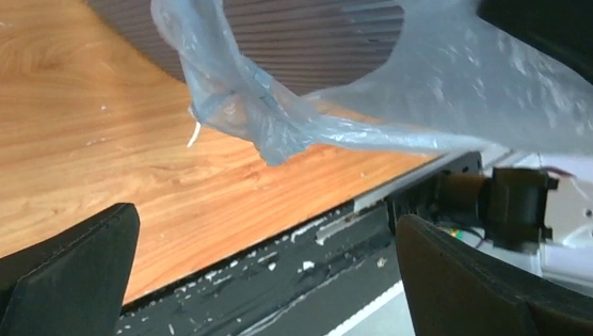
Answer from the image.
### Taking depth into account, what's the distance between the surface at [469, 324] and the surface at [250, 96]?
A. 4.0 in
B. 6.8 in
A.

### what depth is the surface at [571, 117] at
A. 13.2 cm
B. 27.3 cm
A.

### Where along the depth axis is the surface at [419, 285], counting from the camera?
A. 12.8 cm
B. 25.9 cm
A.

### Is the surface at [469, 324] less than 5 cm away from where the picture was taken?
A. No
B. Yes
A.

